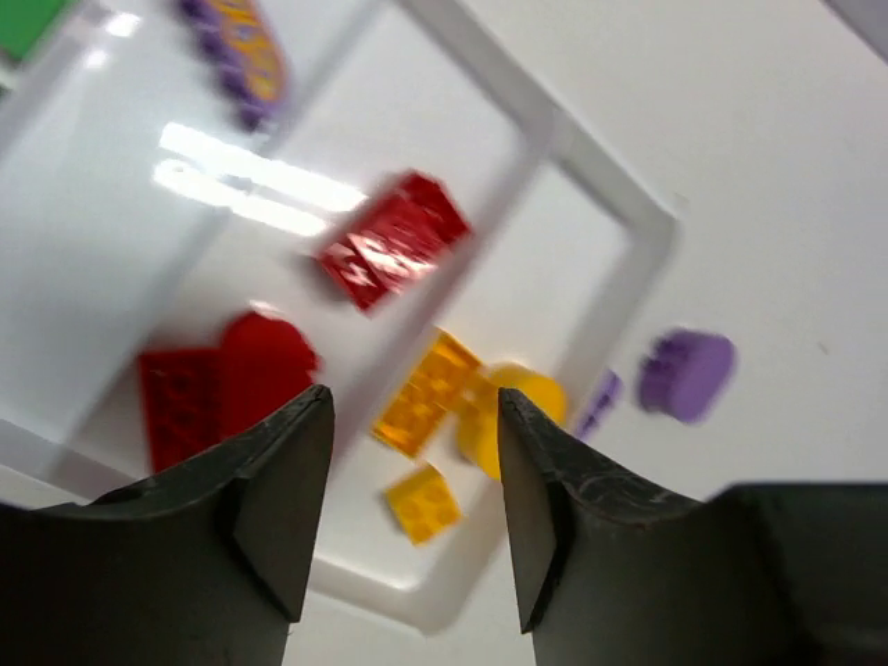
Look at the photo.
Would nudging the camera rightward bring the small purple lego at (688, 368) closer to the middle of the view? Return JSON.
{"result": "yes"}
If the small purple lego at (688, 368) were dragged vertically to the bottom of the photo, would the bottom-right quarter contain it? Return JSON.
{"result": "yes"}
